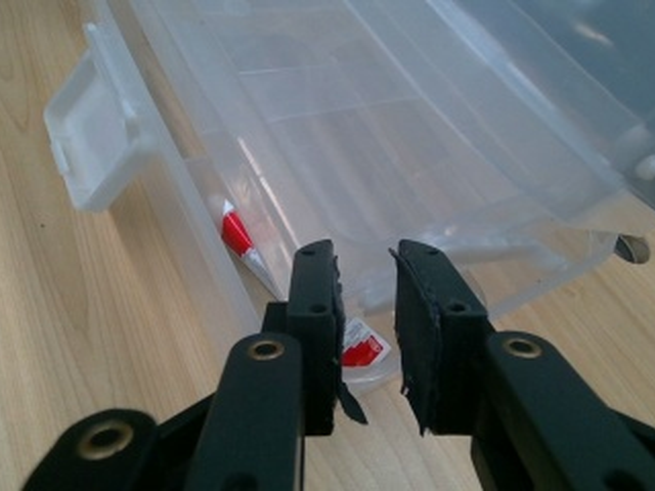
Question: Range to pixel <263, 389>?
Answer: 6.1 cm

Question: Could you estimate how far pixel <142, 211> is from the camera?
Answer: 26.5 cm

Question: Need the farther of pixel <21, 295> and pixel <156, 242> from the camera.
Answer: Pixel <156, 242>

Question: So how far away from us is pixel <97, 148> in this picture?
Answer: 20.3 cm

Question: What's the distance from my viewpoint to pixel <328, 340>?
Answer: 7.7 cm

